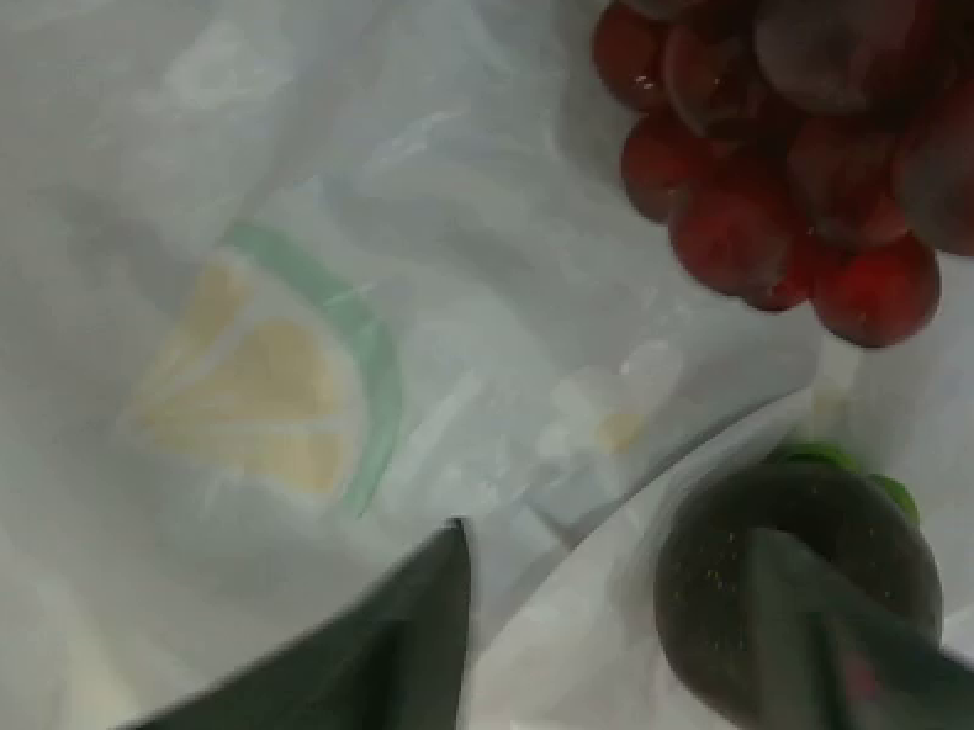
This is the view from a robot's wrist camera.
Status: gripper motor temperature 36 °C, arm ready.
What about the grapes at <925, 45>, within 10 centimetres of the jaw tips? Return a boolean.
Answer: true
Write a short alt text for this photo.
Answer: A gripper reaches towards a dark round fruit with green at its top, near a bunch of fruit on a printed plastic surface.
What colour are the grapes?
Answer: The grapes are dark red.
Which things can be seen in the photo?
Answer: There is a bunch of grapes, a dark round fruit with some green at its top, a pale plastic sheet or bag with printed pictures, and the blurry gripper fingers.
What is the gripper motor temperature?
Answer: 36 °C
